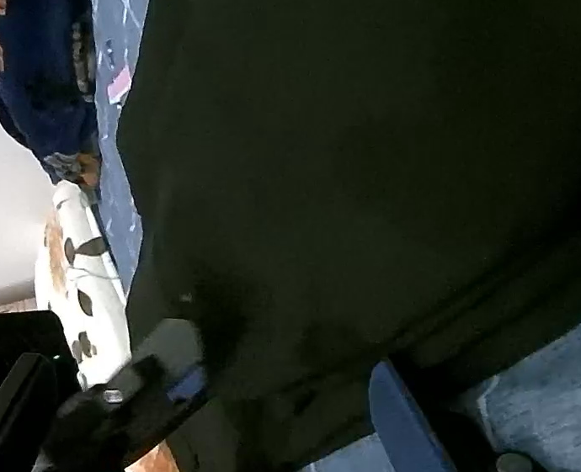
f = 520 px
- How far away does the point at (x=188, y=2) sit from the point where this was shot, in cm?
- 17.1 cm.
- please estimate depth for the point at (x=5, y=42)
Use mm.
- Close to 477 mm.
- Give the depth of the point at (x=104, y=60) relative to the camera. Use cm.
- Maybe 44.5 cm.
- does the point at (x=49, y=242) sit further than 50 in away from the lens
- no
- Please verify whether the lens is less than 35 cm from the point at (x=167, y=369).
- yes
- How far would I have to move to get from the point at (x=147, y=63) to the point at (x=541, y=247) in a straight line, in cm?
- My estimate is 20.2 cm.
